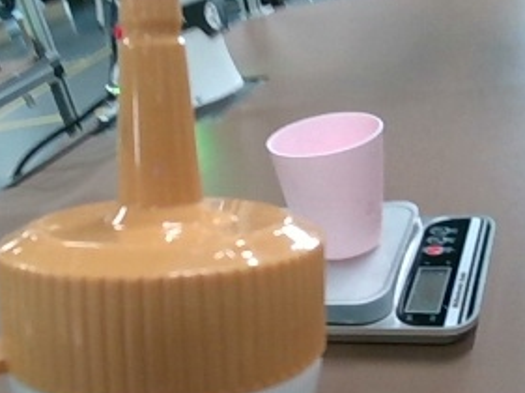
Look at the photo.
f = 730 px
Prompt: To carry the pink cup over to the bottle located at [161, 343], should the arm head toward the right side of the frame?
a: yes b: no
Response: b

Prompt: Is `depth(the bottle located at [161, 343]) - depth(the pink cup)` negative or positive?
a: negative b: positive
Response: a

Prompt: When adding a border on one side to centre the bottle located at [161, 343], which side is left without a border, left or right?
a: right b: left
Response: a

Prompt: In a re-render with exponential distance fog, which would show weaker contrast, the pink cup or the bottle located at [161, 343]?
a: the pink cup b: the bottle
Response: a

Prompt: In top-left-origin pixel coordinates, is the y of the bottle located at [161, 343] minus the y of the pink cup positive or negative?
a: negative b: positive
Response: b

